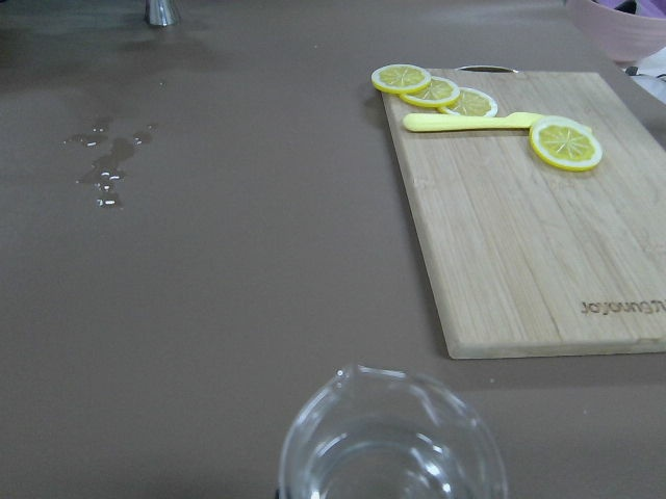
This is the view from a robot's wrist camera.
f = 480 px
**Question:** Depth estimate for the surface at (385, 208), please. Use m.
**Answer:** 0.375 meters

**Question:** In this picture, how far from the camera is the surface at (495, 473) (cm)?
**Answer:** 24.3 centimeters

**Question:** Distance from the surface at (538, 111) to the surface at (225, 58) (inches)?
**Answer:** 12.9 inches

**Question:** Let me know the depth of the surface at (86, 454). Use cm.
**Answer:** 23.7 centimeters

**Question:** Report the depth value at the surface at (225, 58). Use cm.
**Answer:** 52.2 centimeters

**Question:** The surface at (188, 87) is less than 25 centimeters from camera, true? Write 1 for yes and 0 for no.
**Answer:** 0

